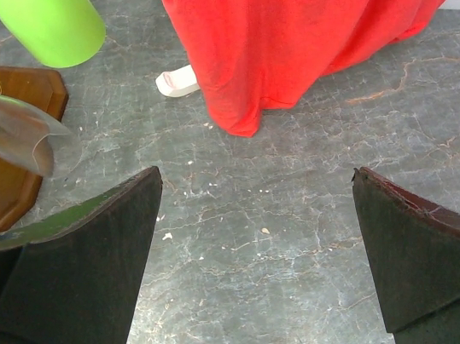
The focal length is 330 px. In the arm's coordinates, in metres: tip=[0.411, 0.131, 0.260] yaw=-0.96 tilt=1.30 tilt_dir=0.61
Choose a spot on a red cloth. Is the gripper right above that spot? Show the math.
Red cloth: at (272, 12)
Going straight down, the gripper lands at: (260, 243)
Gap right in the picture ≈ 0.013 m
Gap up in the picture ≈ 0.170 m
Picture right, in the arm's axes = (cos(yaw), sin(yaw)) = (cos(-0.96), sin(-0.96)) = (0.574, -0.819)
Picture up, in the arm's axes = (-sin(yaw), cos(yaw)) = (0.819, 0.574)
Move = gap right · picture right + gap up · picture up = 0.013 · (0.574, -0.819) + 0.170 · (0.819, 0.574) = (0.147, 0.087) m
Target = tip + move = (0.411, 0.131) + (0.147, 0.087) = (0.558, 0.218) m
Distance to move = √(0.147² + 0.087²) = 0.171 m
Lined up (within 0.02 m)? 0.171 ≥ 0.02, so no
